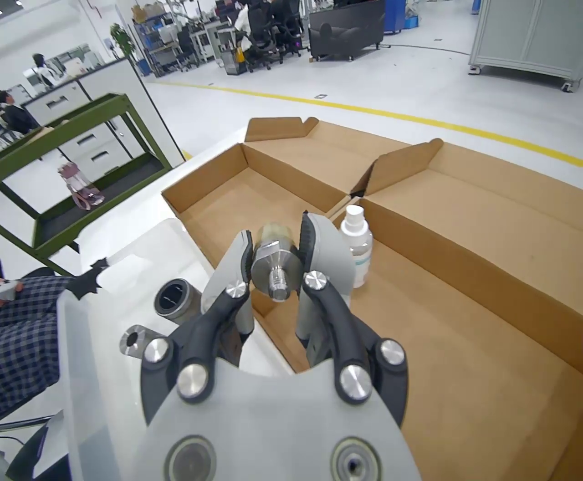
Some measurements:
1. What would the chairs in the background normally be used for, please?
Sitting on
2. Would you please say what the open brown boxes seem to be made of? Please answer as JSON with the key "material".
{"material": "cardboard"}
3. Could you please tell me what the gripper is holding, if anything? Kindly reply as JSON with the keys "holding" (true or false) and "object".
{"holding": true, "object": "metal part with a threaded end"}
4. what is distance of the spot at (214, 138) to the camera
It's about 2247 millimeters away.
5. Now determine: the threaded metal fitting at (268, 267) or the spot at (345, 226), which is farther from the camera?
The spot at (345, 226) is the farther one.
6. depth of the spot at (152, 255)
The camera is 344 millimeters from the spot at (152, 255).
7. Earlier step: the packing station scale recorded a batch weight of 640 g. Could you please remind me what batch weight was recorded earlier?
640 g
